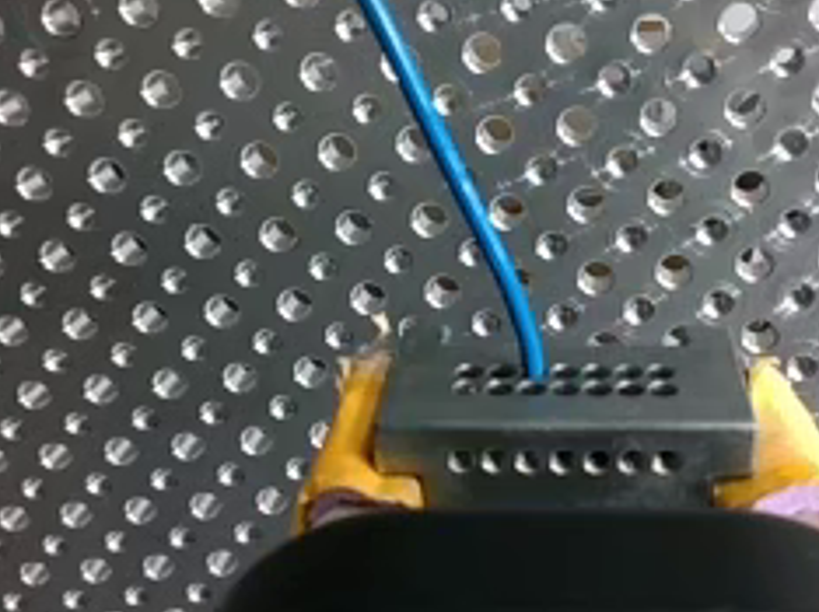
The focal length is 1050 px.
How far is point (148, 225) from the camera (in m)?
0.273
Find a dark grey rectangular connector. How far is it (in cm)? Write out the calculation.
Location: (617, 435)
Edge pixels: (379, 421), (754, 421)
Apparent span = 754 - 379 = 375 px
Actual span ~ 4.1 cm
Depth = focal length * actual span / apparent span = 1050 * 4.1 / 375 = 11.5 cm
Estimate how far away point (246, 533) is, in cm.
31.2
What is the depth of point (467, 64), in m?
0.250
